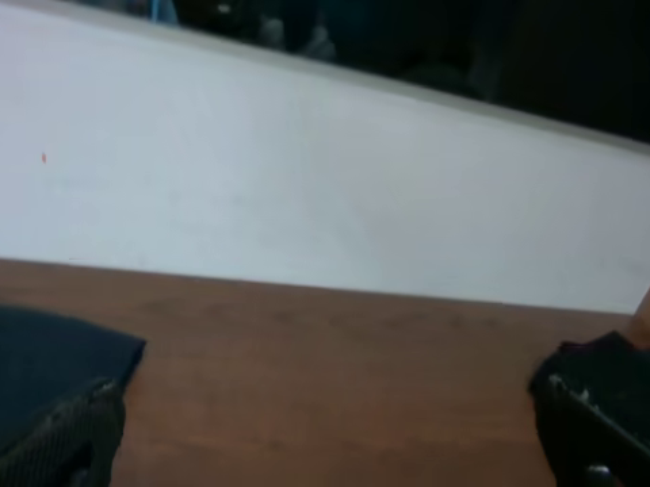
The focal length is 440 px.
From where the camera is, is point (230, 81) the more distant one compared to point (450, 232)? no
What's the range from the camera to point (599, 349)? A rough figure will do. Depth: 71 centimetres.
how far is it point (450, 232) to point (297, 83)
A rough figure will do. The distance is about 39 centimetres.
